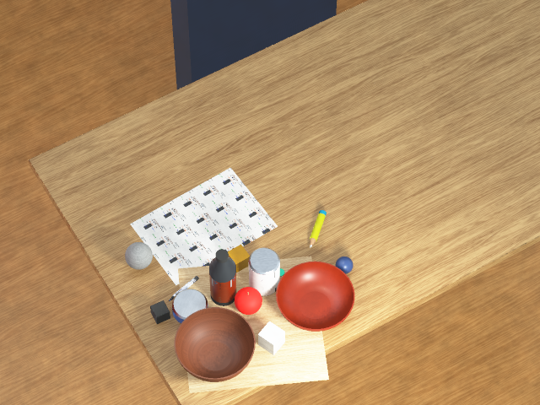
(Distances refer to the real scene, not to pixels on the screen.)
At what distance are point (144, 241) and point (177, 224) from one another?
9.3 cm

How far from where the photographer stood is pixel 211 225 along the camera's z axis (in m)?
4.168

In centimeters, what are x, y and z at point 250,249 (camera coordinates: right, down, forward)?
(-4.8, 11.4, 413.3)

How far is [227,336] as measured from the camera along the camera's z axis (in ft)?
13.097

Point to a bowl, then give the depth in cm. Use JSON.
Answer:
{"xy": [315, 296], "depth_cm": 405.8}

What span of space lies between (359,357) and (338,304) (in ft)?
3.308

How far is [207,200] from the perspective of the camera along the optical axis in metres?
4.208

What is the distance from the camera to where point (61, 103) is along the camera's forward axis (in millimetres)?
5512

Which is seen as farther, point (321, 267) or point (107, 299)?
point (107, 299)

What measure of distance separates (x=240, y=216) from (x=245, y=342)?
367 millimetres

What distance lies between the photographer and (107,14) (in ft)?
18.730

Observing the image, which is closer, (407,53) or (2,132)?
(407,53)

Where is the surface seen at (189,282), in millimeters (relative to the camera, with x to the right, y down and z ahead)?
(-194, 192, 4071)

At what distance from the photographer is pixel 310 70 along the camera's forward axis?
4424 mm

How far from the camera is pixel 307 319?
13.203ft

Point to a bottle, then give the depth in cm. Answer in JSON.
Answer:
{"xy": [223, 278], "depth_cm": 393.7}

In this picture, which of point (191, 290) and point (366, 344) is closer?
point (191, 290)

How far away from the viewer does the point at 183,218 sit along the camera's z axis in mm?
4180

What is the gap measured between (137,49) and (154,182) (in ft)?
4.847
